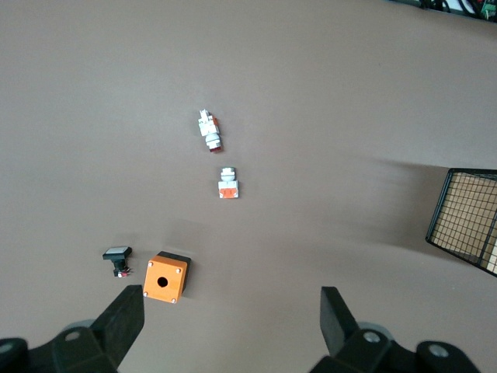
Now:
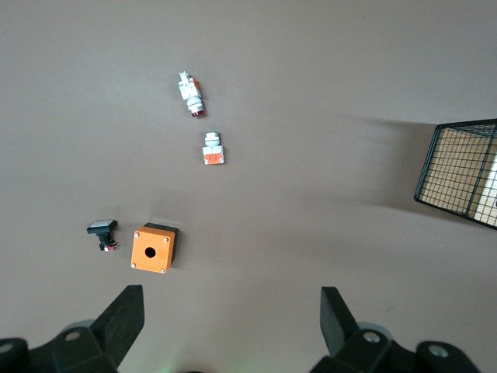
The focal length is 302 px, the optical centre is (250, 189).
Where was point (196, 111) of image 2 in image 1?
[213, 147]
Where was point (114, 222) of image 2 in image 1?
[129, 249]
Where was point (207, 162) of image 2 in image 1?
[222, 195]
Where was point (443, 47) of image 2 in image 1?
[456, 93]
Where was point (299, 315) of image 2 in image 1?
[306, 351]
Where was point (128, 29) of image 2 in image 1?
[153, 68]
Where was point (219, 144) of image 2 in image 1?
[234, 179]
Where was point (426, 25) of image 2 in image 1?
[439, 72]
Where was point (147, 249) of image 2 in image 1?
[159, 279]
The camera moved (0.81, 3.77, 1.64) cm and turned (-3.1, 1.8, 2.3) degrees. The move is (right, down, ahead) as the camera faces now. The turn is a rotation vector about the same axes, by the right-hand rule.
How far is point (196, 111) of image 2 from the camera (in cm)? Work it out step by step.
Same point in image 1: (213, 147)
Lens distortion: small
With the camera's turn undone = (213, 147) rotated by (3.1, -1.8, -2.3) degrees = (201, 132)
Parallax in y = 132 - 111 = 21 px
Pixels from centre = 132 - 189 = -57 px
Depth = (focal length * move down - pixels from centre * move ahead) / parallax = (302 * 3.77 - (-57) * 1.64) / 21 = (1138.54 - (-93.48)) / 21 = 1232.02 / 21 = 58.7 cm
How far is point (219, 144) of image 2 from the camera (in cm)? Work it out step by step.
Same point in image 1: (234, 179)
Lens distortion: small
With the camera's turn undone = (234, 179) rotated by (3.1, -1.8, -2.3) degrees = (224, 163)
Parallax in y = 163 - 144 = 19 px
Pixels from centre = 163 - 189 = -26 px
Depth = (focal length * move down - pixels from centre * move ahead) / parallax = (302 * 3.77 - (-26) * 1.64) / 19 = (1138.54 - (-42.64)) / 19 = 1181.18 / 19 = 62.2 cm
